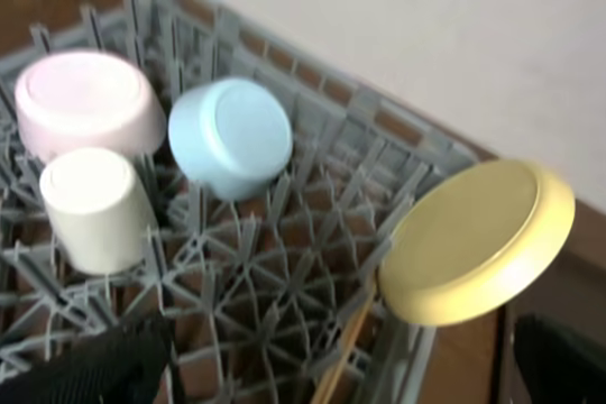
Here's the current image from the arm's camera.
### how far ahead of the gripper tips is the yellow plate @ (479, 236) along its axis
approximately 16.7 centimeters

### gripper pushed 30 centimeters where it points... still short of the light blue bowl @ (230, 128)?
no

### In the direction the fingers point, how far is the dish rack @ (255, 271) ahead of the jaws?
approximately 21.4 centimeters

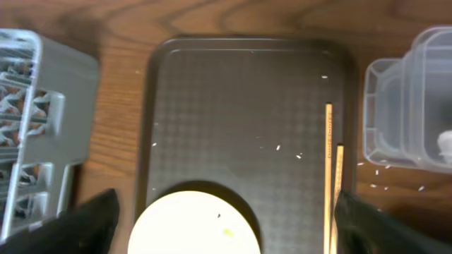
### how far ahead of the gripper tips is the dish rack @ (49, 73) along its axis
approximately 22.5 centimeters

